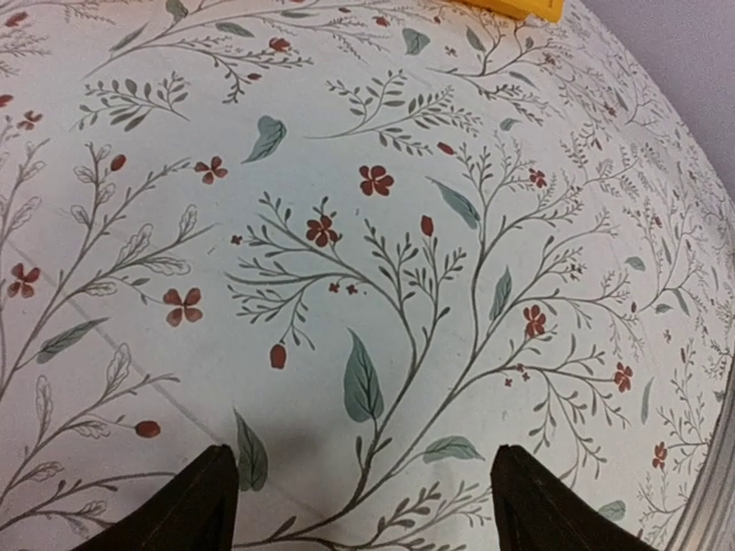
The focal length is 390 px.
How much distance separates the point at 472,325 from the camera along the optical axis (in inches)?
6.11

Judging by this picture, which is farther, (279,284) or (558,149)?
(558,149)

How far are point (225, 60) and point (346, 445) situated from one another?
0.578 feet

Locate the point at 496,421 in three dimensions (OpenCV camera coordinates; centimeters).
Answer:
(5.3, 6.1, 14.3)

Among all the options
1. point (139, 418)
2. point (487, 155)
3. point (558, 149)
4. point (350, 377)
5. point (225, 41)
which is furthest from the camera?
point (558, 149)

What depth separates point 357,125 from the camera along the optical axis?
0.173m

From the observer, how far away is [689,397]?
198 millimetres

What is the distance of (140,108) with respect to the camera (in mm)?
139

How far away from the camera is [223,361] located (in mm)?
119

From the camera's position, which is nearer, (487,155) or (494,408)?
(494,408)

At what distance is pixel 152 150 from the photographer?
13.5 cm

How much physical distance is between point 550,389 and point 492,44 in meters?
0.245

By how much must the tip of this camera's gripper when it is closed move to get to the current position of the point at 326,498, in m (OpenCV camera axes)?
(-0.013, 0.023, 0.019)

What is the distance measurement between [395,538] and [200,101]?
0.623ft

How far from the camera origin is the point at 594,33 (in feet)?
1.252

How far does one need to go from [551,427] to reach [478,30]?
275 millimetres

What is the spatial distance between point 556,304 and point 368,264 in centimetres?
9.9

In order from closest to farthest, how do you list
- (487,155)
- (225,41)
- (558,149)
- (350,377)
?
(350,377) → (225,41) → (487,155) → (558,149)

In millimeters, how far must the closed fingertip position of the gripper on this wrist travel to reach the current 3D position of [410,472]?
40

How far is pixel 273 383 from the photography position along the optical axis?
12.2 cm

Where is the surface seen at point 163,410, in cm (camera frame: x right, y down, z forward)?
(-6.3, 4.4, 10.6)

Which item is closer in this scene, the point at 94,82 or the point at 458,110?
the point at 94,82

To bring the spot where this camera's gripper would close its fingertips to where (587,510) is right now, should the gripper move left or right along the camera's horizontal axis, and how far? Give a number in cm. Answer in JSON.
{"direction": "right", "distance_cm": 4.4}

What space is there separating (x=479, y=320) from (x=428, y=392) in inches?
1.52

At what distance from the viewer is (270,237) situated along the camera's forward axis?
140mm

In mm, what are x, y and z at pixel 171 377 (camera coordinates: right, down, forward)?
(-61, 34, 111)

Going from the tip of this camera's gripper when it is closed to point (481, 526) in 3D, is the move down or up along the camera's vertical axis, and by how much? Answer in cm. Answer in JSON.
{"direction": "down", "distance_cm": 4.8}
